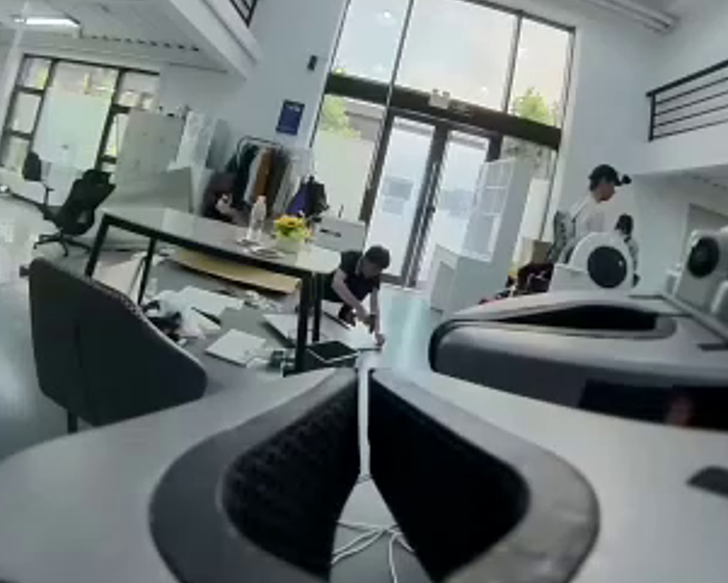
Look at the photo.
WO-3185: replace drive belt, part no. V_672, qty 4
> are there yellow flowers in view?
Yes, there are yellow flowers on the tabletop.
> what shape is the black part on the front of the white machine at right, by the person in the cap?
round, like a disc
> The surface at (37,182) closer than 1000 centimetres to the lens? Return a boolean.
true
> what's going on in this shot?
A wrist or gripper camera looks across a bright, high-ceilinged workspace with a cluttered table, chairs, clothes on a rack and a few people, one of them crouching near the floor.
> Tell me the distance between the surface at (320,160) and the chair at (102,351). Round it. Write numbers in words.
four hundred sixty-seven centimetres
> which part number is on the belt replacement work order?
V_672
